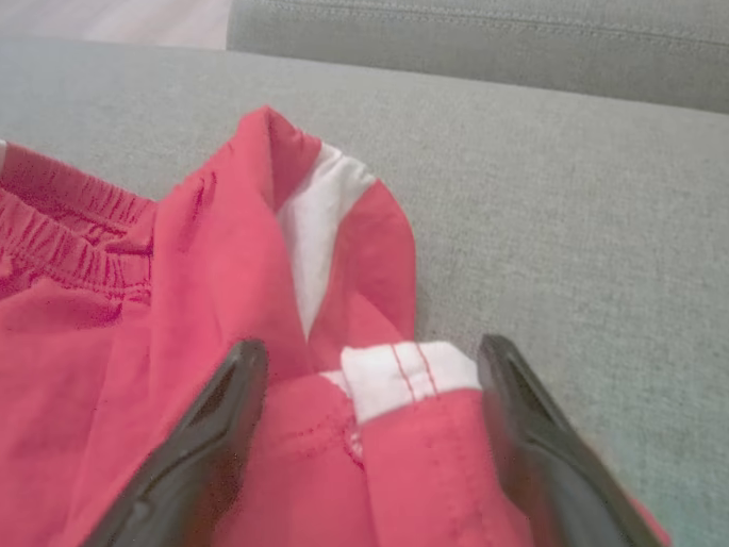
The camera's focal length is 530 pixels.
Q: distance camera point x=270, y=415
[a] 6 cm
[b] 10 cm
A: [b]
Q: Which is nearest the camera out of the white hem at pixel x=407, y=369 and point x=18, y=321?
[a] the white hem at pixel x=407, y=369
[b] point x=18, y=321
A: [a]
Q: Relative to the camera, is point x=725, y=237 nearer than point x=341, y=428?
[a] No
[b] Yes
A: [a]
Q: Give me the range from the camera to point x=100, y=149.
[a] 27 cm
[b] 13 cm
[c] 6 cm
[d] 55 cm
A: [a]
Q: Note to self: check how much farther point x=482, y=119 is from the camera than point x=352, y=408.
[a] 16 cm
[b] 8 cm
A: [a]
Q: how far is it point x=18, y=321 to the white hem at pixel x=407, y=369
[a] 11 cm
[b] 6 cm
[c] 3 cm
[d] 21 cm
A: [a]
